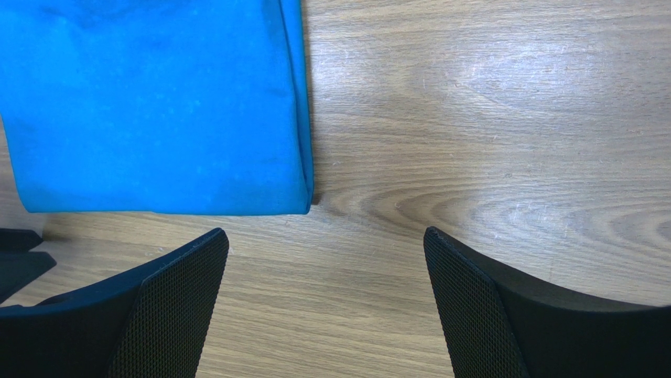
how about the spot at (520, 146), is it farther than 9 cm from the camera Yes.
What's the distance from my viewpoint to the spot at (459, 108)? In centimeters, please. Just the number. 17.7
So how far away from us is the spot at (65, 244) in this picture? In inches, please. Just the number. 10.5
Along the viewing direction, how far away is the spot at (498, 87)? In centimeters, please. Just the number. 17.1
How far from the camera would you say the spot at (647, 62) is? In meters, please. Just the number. 0.154
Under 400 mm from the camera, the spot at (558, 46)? Yes.
